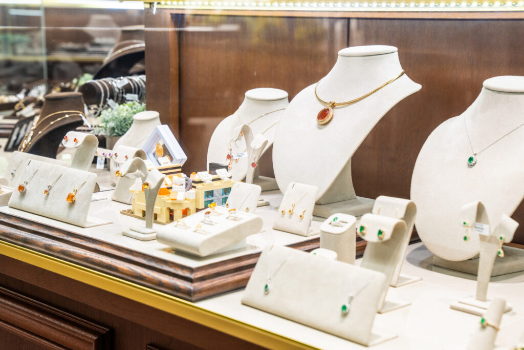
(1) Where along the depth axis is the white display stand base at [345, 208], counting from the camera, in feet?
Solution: 4.5
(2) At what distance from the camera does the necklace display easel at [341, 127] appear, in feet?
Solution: 4.4
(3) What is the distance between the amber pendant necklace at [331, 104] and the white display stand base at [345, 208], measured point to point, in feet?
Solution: 0.5
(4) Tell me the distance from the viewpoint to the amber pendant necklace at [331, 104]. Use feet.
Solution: 4.5
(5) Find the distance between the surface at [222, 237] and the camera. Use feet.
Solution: 3.8
